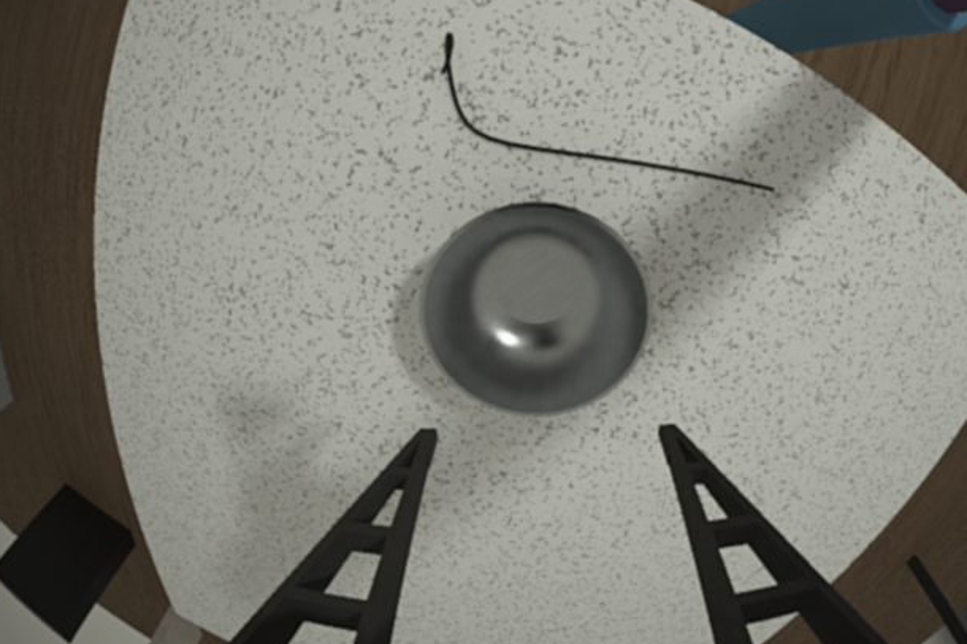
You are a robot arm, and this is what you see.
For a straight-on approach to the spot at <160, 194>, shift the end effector 33 cm left and 6 cm up.
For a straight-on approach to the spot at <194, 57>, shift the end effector 27 cm left and 16 cm up.
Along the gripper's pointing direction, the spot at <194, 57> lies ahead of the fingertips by 20 cm.
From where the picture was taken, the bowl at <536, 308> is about 33 cm away.
